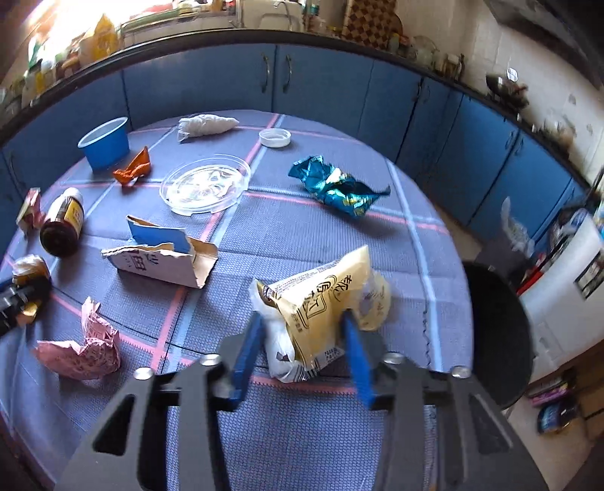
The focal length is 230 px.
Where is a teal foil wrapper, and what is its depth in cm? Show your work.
Location: (336, 189)
Opposite edges: (328, 206), (344, 171)
Apparent size = sqrt((344 - 328)^2 + (206 - 171)^2) = 38 px
True size: about 3.2 cm
Depth = focal length * true size / apparent size = 230 * 3.2 / 38 = 19.4 cm
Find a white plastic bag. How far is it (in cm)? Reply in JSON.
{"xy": [206, 127], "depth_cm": 26.5}
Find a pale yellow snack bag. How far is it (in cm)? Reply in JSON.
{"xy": [325, 302], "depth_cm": 10.4}
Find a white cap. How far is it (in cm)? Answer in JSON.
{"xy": [275, 137], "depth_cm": 27.6}
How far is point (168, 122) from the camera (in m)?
0.321
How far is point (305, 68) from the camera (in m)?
0.492
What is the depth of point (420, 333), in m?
0.134
